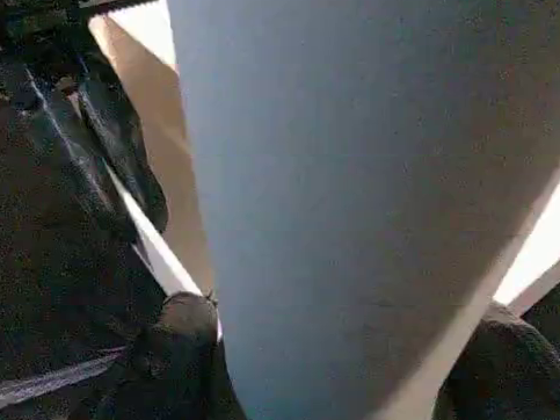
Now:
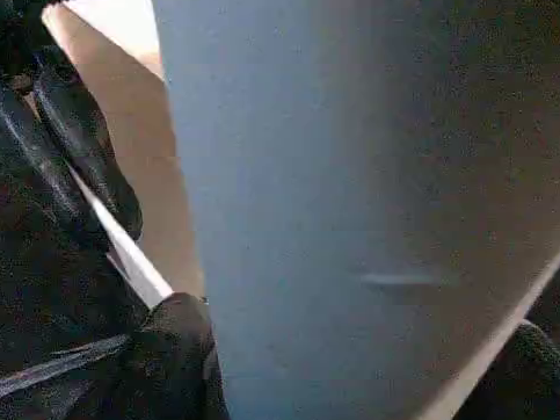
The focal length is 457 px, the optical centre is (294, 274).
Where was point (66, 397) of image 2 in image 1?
hidden
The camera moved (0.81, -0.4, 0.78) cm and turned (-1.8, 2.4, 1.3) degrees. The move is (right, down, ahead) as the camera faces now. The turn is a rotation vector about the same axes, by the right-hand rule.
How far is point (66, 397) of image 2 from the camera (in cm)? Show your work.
Same point in image 1: hidden, so can't triangulate
Estimated depth ~ 16.7 cm
